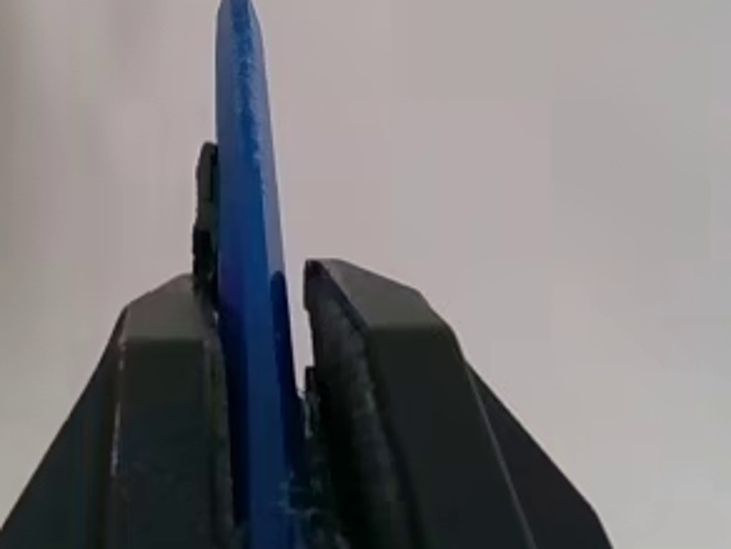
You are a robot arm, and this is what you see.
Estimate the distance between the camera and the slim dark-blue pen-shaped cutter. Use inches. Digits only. 3.4
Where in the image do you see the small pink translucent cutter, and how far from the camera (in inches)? can't see any small pink translucent cutter
